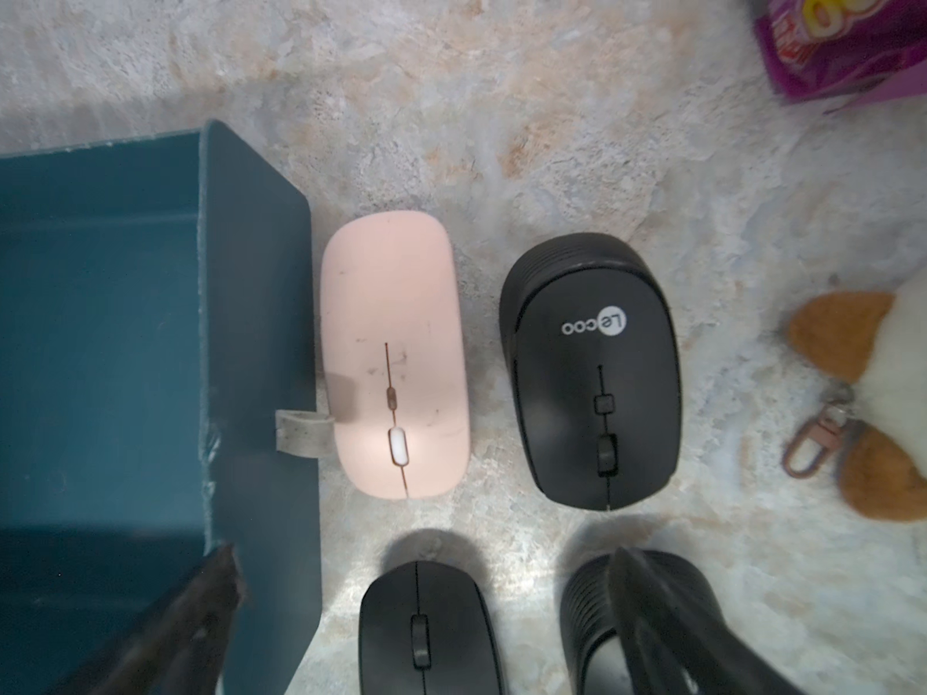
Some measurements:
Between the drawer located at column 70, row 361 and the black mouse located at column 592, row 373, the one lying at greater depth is the drawer.
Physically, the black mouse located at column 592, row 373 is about 10 centimetres in length.
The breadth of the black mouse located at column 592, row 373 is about 6 centimetres.
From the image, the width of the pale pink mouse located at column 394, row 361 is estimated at 6 centimetres.
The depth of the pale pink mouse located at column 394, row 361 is 15 centimetres.
